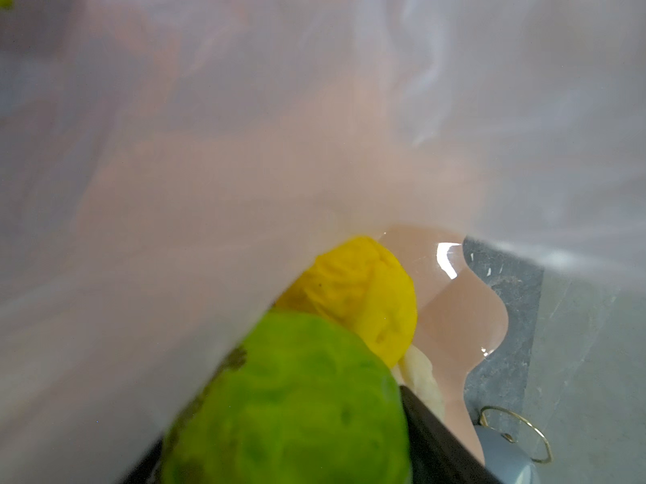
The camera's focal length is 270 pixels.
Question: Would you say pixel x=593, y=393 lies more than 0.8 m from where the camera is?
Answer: No

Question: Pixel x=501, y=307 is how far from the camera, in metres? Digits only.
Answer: 0.198

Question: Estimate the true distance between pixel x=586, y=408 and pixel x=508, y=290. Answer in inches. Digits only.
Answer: 8.8

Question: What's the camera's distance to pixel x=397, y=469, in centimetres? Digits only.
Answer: 7.0

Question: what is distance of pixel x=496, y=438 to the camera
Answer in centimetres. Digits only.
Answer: 31.0

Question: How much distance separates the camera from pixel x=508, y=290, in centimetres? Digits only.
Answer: 38.8

